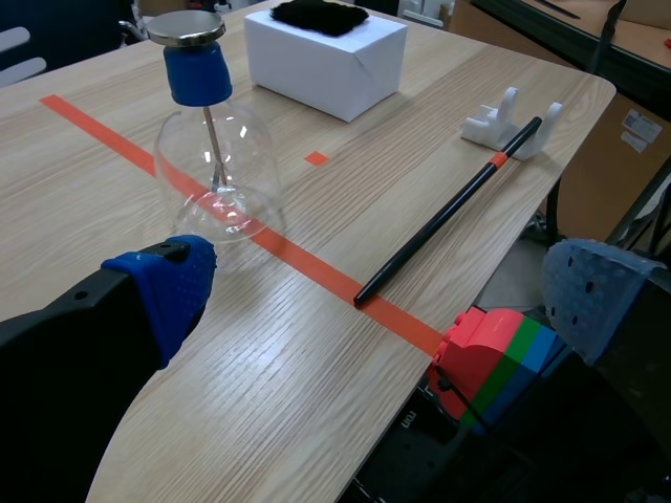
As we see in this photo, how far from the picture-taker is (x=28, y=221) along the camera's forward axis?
0.346 metres

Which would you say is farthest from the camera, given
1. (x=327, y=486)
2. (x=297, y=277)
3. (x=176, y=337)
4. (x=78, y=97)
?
(x=78, y=97)

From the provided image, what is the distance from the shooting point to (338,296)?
30.7 cm

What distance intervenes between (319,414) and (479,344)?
103 mm

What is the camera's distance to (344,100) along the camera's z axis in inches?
17.87

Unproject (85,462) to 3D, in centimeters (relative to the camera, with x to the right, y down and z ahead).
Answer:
(-4.5, 3.7, 7.3)

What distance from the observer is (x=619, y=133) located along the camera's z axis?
2.702ft

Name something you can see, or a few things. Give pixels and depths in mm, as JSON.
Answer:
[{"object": "rod", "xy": [440, 219], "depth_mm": 347}]

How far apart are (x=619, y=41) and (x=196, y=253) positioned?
35.06 inches

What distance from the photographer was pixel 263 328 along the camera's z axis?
286 mm

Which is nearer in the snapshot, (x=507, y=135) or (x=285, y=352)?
(x=285, y=352)

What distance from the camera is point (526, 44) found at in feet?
2.862

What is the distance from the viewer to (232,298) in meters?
0.302

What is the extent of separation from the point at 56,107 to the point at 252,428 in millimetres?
454

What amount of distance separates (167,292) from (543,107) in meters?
0.560

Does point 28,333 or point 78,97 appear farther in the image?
point 78,97

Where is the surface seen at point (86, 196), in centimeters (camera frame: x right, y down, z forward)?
(-22.9, -5.7, 37.1)

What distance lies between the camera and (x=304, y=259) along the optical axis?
331mm
